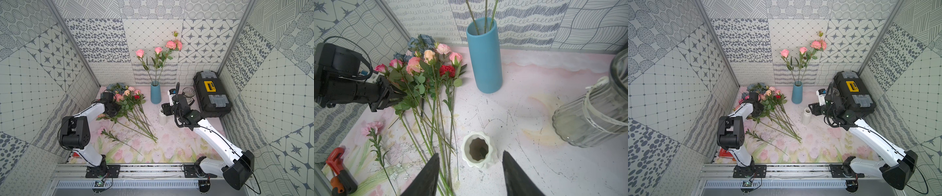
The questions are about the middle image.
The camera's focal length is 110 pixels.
Tell me which way, left or right, the TCP should go for the red carnation at (447, 70).
left
